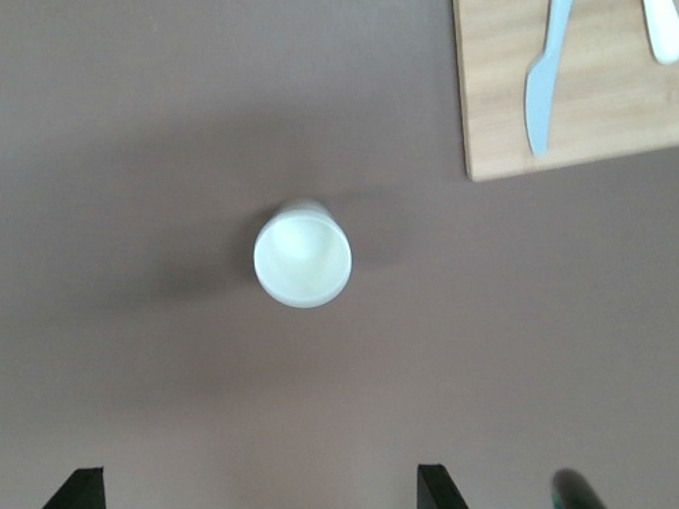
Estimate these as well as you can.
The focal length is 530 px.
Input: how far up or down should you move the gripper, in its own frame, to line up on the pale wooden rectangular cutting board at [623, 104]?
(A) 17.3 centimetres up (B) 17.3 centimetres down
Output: (A) 17.3 centimetres up
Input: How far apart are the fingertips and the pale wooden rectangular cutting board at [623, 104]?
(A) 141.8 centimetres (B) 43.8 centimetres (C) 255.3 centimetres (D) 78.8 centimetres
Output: (B) 43.8 centimetres
